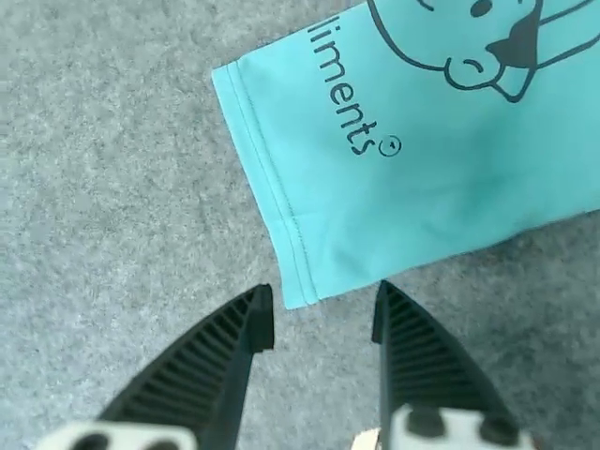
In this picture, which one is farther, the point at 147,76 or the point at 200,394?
the point at 147,76

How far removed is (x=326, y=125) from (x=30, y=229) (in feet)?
0.61

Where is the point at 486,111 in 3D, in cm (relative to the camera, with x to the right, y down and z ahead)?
(9.5, -5.4, 20.9)

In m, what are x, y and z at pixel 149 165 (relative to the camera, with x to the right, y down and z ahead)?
(-0.081, -0.032, 0.243)

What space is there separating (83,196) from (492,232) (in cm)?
22.5

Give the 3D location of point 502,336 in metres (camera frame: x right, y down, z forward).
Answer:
(0.112, 0.061, 0.229)

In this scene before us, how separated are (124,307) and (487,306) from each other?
8.06 inches

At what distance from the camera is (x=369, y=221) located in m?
0.22

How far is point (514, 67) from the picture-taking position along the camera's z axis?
0.674ft

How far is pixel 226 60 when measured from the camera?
0.749 feet

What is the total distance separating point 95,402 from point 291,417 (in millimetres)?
122

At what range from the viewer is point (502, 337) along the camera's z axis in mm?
229

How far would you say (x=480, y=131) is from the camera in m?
0.21

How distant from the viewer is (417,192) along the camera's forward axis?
217 millimetres

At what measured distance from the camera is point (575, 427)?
230 millimetres

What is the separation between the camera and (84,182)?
24.9cm

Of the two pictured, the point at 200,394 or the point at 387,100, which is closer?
the point at 200,394

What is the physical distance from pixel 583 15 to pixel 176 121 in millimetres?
207

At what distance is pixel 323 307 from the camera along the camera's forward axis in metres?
0.23

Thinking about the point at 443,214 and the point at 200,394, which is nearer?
the point at 200,394

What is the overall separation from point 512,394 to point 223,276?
16.9 cm
